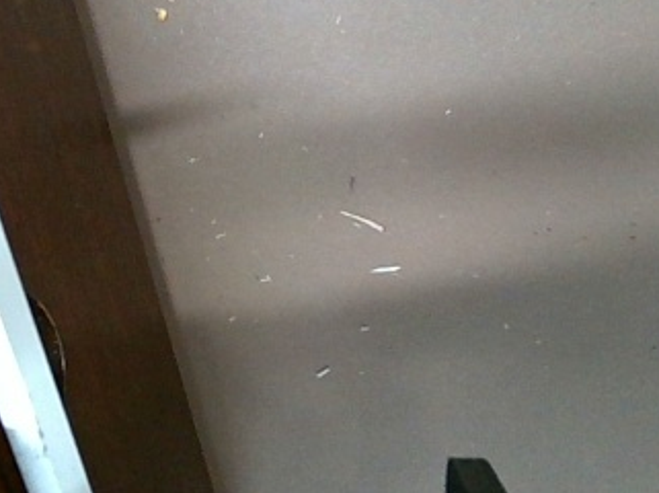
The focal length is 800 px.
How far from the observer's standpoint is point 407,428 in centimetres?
32.8

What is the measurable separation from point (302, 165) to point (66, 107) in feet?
0.29

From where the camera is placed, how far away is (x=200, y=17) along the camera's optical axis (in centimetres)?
27.9

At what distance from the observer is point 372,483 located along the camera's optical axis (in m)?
0.34

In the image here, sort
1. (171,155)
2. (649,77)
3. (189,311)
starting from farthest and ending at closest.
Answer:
(189,311), (171,155), (649,77)

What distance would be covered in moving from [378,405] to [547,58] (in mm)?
147

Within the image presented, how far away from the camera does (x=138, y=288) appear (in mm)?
290

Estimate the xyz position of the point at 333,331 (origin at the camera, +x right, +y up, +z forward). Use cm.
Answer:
(0.1, -3.3, 31.6)

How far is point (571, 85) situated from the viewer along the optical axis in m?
0.28

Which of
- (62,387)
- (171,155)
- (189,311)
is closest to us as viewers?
(62,387)

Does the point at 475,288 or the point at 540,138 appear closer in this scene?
the point at 540,138

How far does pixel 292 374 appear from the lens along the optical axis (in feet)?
1.06

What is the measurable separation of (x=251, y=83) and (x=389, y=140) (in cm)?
5.4

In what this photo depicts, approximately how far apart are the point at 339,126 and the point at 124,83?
82 mm

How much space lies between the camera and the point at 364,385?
0.32m

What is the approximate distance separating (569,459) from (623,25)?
0.542ft

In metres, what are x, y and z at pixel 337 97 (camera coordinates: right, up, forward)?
(0.002, 0.053, 0.285)

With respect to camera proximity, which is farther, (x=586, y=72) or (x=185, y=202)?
(x=185, y=202)

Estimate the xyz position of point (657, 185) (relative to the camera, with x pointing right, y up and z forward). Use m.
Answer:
(0.112, 0.021, 0.288)

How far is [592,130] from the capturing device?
28.3cm

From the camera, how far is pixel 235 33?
280mm

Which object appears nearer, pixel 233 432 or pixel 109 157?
pixel 109 157

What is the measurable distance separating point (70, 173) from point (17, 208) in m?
0.04
